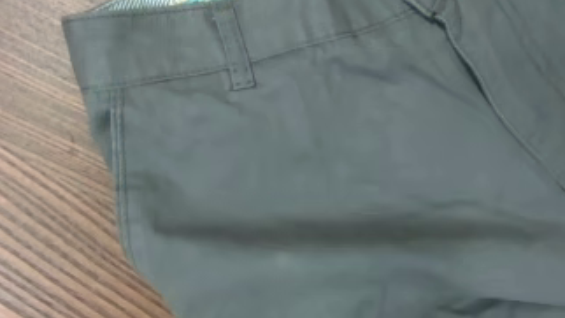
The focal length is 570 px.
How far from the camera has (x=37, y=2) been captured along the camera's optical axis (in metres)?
0.30

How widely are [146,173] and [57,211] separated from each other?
0.179 ft

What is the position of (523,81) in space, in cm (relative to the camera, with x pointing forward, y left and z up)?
(33.3, -14.3, 4.6)

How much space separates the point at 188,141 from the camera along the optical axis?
29.9 cm

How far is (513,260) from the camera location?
33.5cm

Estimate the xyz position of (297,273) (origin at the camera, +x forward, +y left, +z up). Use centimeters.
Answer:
(32.0, -0.9, -6.4)

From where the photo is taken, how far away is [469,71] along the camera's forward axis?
330 mm

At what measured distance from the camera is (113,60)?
0.28 metres

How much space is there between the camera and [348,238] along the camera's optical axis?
32.3 cm

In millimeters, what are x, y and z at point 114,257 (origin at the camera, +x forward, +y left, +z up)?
(310, 90, -53)

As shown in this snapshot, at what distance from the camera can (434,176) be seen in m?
0.33

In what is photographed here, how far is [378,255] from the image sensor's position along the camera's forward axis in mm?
326

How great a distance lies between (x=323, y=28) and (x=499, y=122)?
0.12 meters

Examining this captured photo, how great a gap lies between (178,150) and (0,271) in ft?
0.38

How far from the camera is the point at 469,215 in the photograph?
0.33m

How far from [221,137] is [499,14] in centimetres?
17.6

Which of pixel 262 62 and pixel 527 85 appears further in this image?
pixel 527 85

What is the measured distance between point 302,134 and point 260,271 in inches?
3.12

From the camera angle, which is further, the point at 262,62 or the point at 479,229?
the point at 479,229

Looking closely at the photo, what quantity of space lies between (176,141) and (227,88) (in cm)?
3.8
